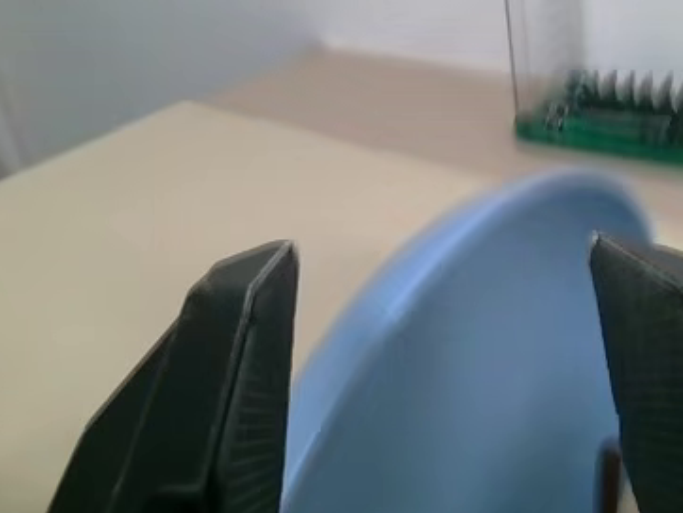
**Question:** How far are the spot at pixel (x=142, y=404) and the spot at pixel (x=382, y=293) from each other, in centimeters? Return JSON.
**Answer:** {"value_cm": 6.7}

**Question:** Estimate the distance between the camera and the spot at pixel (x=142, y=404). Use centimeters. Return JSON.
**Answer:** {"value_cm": 6.7}

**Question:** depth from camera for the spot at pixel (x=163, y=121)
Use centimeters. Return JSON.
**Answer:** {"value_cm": 79.5}

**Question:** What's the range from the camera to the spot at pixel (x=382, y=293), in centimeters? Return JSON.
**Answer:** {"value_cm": 12.9}

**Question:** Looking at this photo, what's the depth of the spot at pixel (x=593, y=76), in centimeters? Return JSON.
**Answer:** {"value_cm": 66.0}

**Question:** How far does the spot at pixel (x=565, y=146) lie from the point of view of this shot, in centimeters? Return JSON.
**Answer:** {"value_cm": 59.5}

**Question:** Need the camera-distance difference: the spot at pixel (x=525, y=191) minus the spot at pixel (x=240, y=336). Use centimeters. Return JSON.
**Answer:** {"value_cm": 6.7}

